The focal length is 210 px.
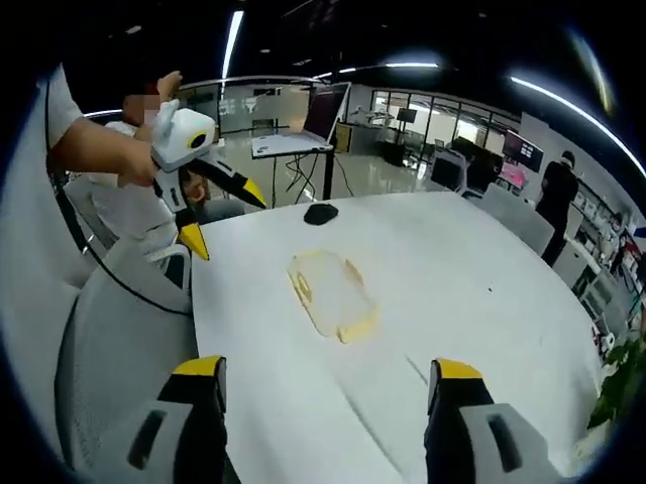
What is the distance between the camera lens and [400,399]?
22.1 centimetres

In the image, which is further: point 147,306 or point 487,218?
point 487,218

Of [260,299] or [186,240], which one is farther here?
[260,299]

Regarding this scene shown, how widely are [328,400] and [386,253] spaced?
0.335m

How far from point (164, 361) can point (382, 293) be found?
1.222ft

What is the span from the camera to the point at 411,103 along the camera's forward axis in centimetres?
422.6

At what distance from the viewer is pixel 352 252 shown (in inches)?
17.98

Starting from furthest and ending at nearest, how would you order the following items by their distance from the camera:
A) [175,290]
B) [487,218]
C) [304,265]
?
1. [487,218]
2. [304,265]
3. [175,290]

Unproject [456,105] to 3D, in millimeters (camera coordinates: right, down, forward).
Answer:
(3099, -3540, 3292)

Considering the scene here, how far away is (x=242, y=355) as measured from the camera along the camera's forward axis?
257 mm

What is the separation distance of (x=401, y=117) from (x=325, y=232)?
15.712 ft

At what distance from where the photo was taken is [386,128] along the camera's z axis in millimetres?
4469

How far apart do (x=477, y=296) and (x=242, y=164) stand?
12.007 ft

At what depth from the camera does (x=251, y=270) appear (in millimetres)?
387

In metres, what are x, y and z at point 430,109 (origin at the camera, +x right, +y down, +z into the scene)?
(2.663, -3.690, 3.889)

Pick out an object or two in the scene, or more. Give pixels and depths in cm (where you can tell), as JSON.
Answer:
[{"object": "grey mesh chair", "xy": [121, 333]}, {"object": "container", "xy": [331, 292], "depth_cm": 36.2}]

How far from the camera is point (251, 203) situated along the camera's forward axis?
28.8cm

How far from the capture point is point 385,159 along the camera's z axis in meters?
4.626
